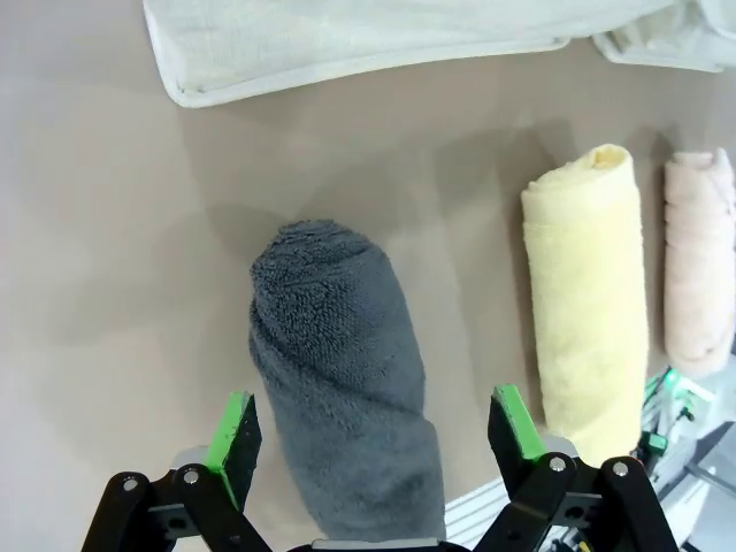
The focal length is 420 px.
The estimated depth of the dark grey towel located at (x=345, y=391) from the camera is 17.3 centimeters.
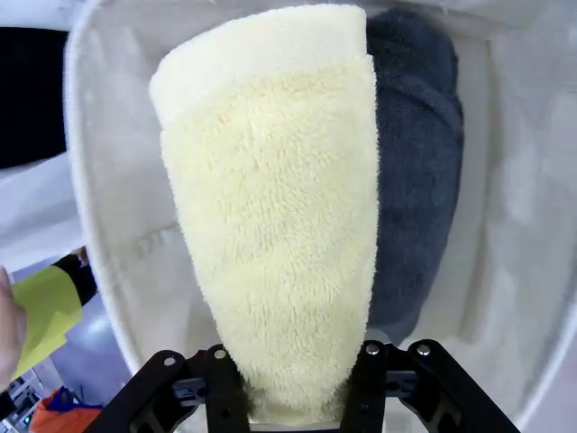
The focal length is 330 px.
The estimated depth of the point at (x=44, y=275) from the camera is 127.9 centimeters.
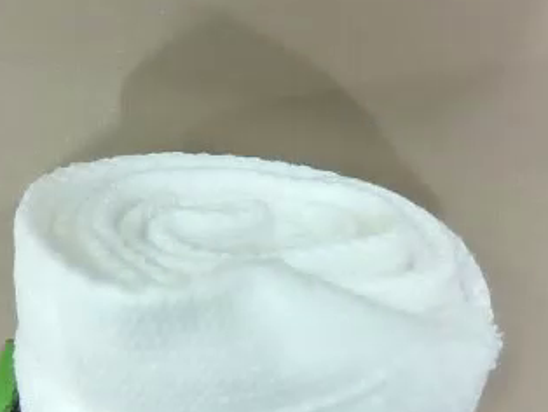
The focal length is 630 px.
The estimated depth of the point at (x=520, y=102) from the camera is 12.9 centimeters.
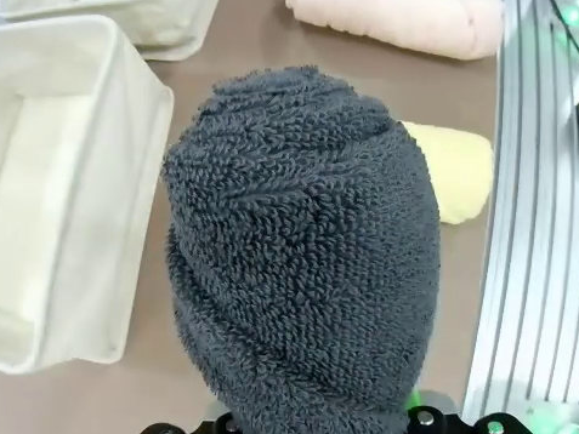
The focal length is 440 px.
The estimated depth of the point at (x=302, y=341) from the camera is 8.5 centimeters.
